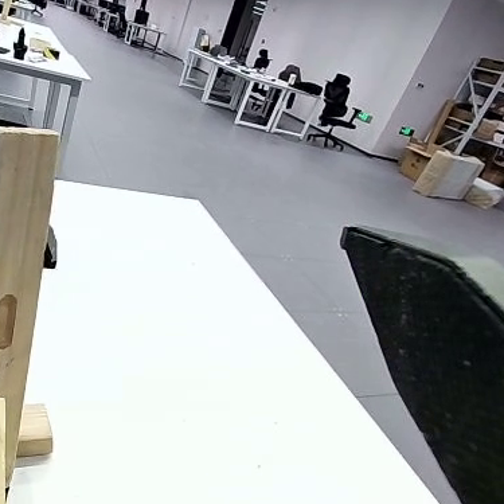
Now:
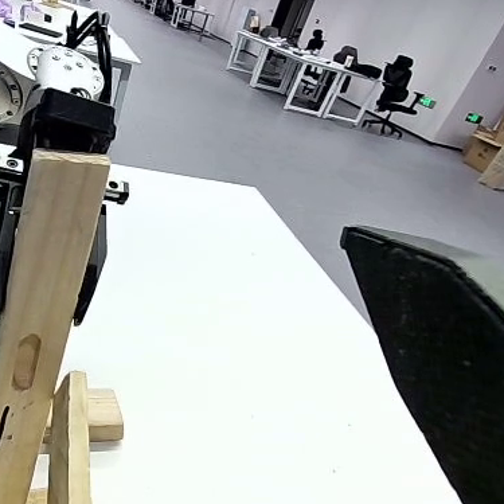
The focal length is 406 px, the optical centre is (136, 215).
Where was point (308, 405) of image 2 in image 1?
[238, 407]
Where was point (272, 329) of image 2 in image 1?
[207, 337]
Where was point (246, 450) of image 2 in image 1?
[177, 456]
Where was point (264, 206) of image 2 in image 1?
[206, 218]
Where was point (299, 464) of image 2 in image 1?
[227, 465]
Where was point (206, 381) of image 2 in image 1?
[141, 390]
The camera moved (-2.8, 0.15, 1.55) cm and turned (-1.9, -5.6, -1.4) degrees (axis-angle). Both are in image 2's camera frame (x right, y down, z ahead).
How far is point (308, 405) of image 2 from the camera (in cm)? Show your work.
Match in image 1: (238, 407)
Lens distortion: small
With the camera's turn undone = (238, 407) rotated by (1.9, 5.6, 1.4) degrees = (275, 399)
Shift in x = 275 - 308 = -33 px
Pixels from centre = 275 - 136 = 139 px
Depth = (focal length × move right - pixels from centre × move ahead) / shift = (406 × (-2.8) - 139 × 1.55) / (-33) = (-1136.8 - 215.45) / (-33) = -1352.25 / (-33) = 41.0 cm
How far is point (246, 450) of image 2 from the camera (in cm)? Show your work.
Match in image 1: (177, 456)
Lens distortion: small
With the camera's turn undone = (177, 456) rotated by (1.9, 5.6, 1.4) degrees = (211, 443)
Shift in x = 211 - 246 = -35 px
Pixels from centre = 211 - 136 = 75 px
Depth = (focal length × move right - pixels from centre × move ahead) / shift = (406 × (-2.8) - 75 × 1.55) / (-35) = (-1136.8 - 116.25) / (-35) = -1253.05 / (-35) = 35.8 cm
